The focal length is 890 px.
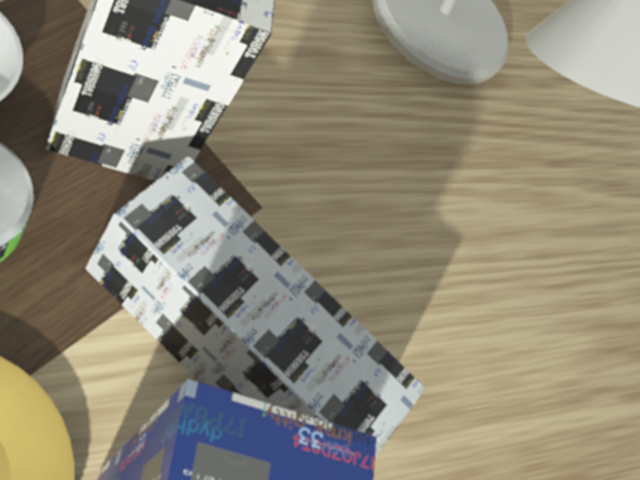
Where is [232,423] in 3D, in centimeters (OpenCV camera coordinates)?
(-3.7, 7.8, 37.8)

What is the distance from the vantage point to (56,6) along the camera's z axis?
643 mm

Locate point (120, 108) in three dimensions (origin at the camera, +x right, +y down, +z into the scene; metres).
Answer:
(-0.124, -0.082, 0.544)

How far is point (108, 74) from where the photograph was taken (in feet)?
1.698

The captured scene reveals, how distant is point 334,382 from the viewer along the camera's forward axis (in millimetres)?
513

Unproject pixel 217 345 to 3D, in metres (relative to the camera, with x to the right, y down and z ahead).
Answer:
(-0.060, 0.062, 0.518)

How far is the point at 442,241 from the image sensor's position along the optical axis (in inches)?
27.74

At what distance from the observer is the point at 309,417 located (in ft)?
1.300

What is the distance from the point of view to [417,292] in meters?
0.669

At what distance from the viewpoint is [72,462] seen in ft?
1.579

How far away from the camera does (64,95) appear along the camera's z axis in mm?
535

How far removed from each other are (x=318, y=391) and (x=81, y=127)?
0.226 metres

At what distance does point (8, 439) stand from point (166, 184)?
169 mm

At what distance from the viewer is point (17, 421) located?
1.591 feet
